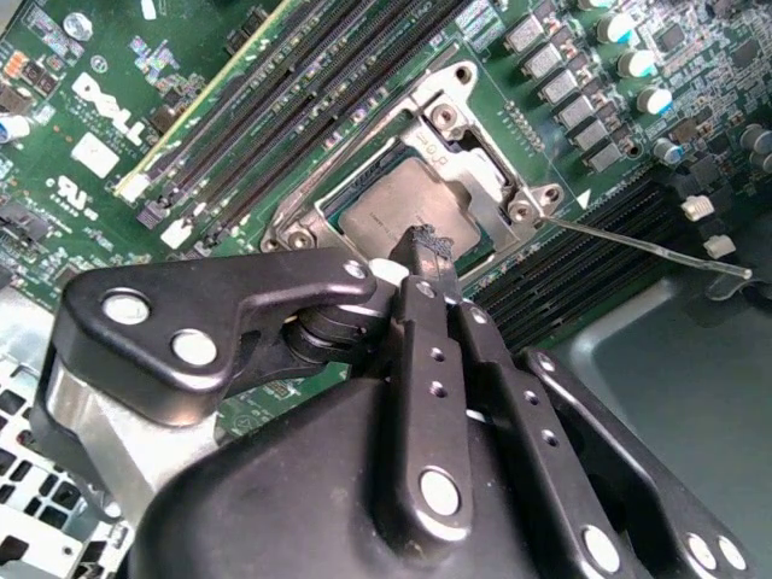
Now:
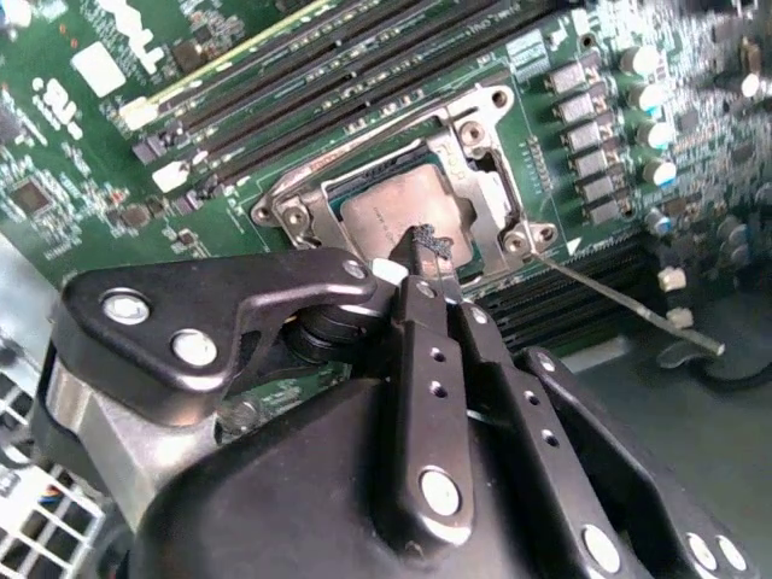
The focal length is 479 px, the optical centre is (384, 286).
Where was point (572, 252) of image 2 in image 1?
[585, 206]
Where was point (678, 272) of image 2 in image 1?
[702, 199]
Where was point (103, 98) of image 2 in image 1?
[105, 179]
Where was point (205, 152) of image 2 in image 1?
[203, 203]
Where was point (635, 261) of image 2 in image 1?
[654, 198]
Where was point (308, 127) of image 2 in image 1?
[288, 154]
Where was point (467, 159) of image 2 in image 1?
[447, 143]
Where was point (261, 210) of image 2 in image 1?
[269, 242]
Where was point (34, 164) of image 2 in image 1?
[67, 252]
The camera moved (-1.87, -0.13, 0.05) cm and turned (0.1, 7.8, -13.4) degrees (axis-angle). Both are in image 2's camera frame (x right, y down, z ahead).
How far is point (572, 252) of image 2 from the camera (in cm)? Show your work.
Match in image 1: (585, 206)
Lens distortion: small
Corrected for the turn = (585, 206) rotated by (-0.1, -7.8, 13.4) degrees = (525, 250)
Shift in x = 525 − 572 = -47 px
Pixels from centre = 525 − 384 = 141 px
Depth = (focal length × move right − pixels from centre × move ahead) / shift = (479 × (-1.87) − 141 × 0.05) / (-47) = (-895.73 − 7.05) / (-47) = -902.78 / (-47) = 19.2 cm
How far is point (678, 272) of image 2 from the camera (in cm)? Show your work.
Match in image 1: (702, 199)
Lens distortion: small
Corrected for the turn = (702, 199) rotated by (-0.1, -7.8, 13.4) degrees = (626, 269)
Shift in x = 626 − 678 = -52 px
Pixels from centre = 626 − 384 = 242 px
Depth = (focal length × move right − pixels from centre × move ahead) / shift = (479 × (-1.87) − 242 × 0.05) / (-52) = (-895.73 − 12.1) / (-52) = -907.83 / (-52) = 17.5 cm
